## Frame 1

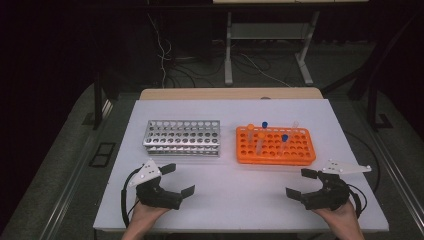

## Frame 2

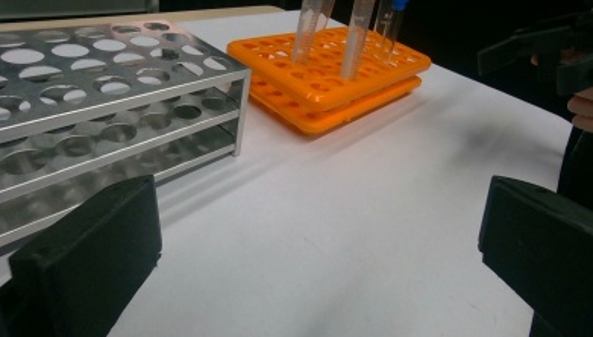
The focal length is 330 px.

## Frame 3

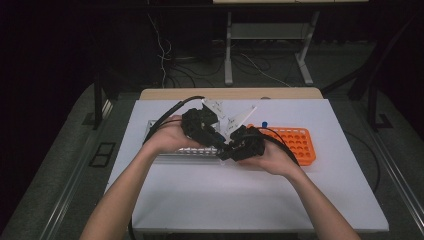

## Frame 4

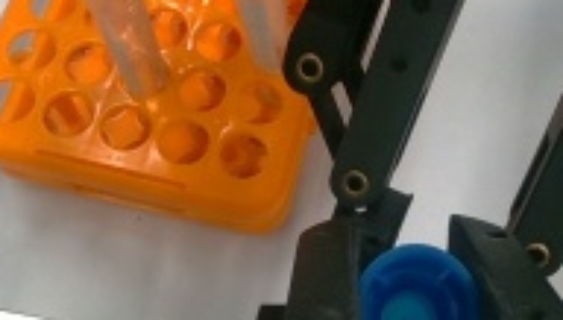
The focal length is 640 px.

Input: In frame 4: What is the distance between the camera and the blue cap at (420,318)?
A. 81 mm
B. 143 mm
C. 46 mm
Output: A
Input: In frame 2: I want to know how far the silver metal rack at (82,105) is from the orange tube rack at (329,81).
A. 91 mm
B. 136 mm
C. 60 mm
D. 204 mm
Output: D
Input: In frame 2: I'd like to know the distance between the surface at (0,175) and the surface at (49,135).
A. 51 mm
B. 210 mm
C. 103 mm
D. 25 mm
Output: D
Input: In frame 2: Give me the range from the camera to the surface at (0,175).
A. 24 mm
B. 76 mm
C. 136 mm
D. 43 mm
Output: C
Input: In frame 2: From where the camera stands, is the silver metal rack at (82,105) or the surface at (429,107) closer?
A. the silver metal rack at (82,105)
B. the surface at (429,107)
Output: A
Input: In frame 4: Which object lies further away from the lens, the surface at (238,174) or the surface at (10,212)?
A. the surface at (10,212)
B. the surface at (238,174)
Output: A
